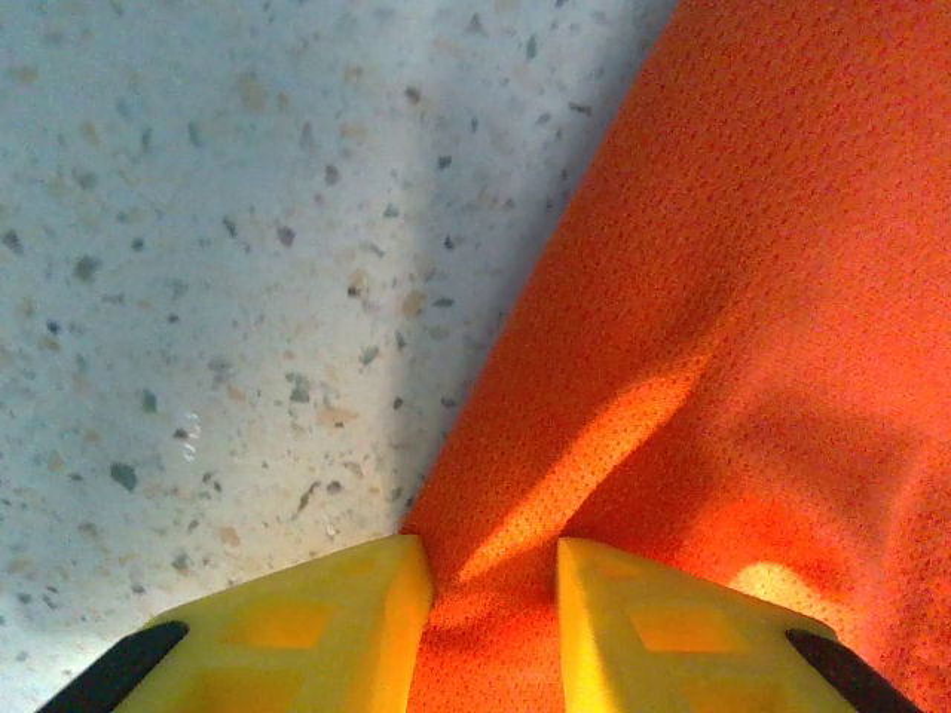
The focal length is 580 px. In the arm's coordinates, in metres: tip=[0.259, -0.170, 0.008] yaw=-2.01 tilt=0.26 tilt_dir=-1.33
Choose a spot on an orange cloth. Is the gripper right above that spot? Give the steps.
Orange cloth: at (711, 397)
Spot straight below the gripper: (483, 568)
Error right in the image ≈ 0.032 m
Error up in the image ≈ 0.030 m
Image right, in the arm's axes = (cos(yaw), sin(yaw)) = (cos(-2.01), sin(-2.01)) = (-0.425, -0.905)
Image up, in the arm's axes = (-sin(yaw), cos(yaw)) = (0.905, -0.425)
Move = error right × image right + error up × image up = 0.032 × (-0.425, -0.905) + 0.030 × (0.905, -0.425) = (0.014, -0.042) m
Target = tip + move = (0.259, -0.170) + (0.014, -0.042) = (0.273, -0.212) m
Length of the move = √(0.014² + (-0.042)²) = 0.044 m
Lined up (within 0.02 m)? 0.044 ≥ 0.02, so no
